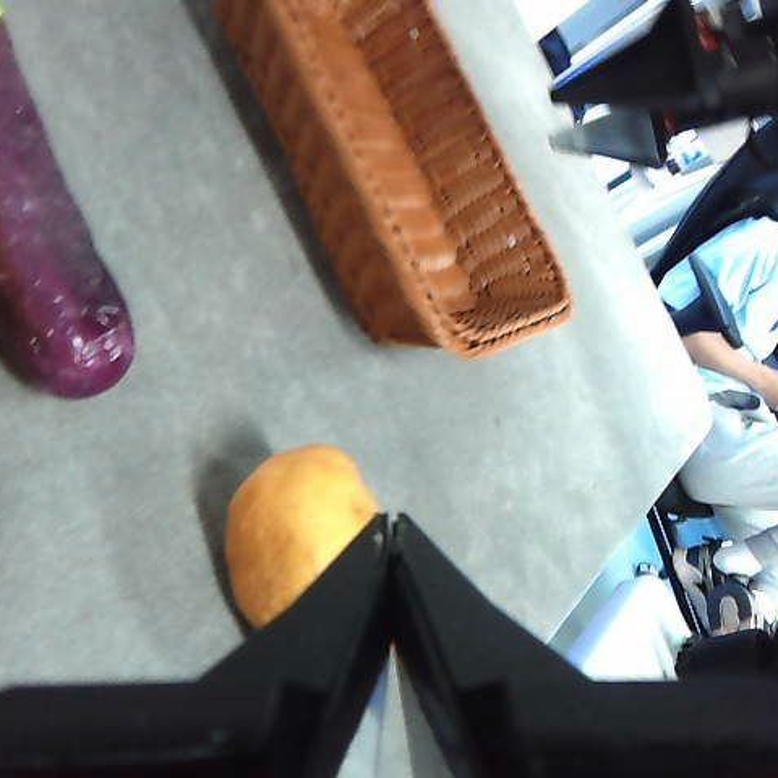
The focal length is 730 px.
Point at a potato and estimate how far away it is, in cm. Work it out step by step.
Location: (289, 519)
Opposite edges: (228, 581), (351, 459)
Span in pixels = sqrt((351 - 228)**2 + (581 - 459)**2) = 173 px
Physical span ~ 6.3 cm
Depth = focal length * physical span / span in pixels = 730 * 6.3 / 173 = 26.6 cm
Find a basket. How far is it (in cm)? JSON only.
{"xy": [410, 195], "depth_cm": 48.2}
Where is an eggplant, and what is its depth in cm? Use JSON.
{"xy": [23, 227], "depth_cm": 23.7}
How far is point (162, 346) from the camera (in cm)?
30.0
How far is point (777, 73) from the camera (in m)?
0.339
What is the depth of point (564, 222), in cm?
72.9
